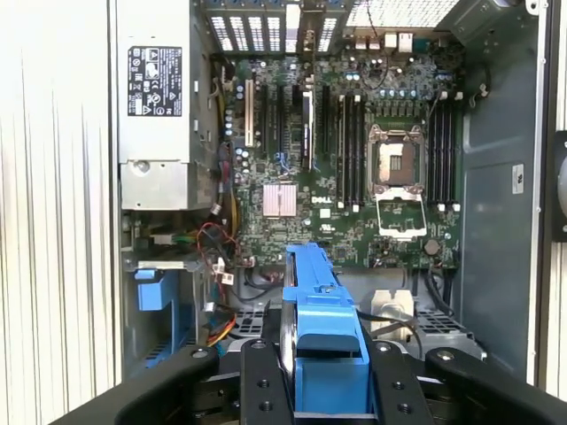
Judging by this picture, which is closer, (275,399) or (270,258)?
(275,399)

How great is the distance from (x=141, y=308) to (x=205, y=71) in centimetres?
26.5

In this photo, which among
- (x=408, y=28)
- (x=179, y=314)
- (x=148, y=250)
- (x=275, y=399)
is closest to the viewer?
(x=275, y=399)

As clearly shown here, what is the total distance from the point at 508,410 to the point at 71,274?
1.837ft

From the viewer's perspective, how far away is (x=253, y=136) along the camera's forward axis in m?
0.473

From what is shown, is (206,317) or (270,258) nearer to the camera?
(206,317)

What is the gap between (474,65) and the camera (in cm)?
45.2

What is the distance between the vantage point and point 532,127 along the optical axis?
34.7 centimetres

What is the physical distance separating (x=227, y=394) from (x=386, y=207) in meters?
0.421

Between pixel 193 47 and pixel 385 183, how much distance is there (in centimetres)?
29.4

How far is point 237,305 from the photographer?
19.65 inches

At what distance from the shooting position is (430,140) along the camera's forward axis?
481mm

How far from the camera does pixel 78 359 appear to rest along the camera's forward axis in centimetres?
51.2

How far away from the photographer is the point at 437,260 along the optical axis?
0.492 metres

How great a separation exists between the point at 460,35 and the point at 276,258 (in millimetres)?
361

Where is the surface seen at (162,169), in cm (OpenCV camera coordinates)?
(-11.3, -4.5, 33.0)

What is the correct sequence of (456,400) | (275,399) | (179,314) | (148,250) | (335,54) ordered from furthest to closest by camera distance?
(335,54) → (179,314) → (148,250) → (456,400) → (275,399)

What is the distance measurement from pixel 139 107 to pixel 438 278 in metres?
0.446

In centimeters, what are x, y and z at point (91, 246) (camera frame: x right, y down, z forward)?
(-28.0, 4.3, 50.9)

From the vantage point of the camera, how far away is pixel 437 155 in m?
0.482

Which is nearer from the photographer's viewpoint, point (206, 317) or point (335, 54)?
point (206, 317)

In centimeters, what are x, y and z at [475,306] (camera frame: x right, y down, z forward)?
(25.0, 11.6, 45.2)

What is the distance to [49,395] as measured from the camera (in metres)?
0.513
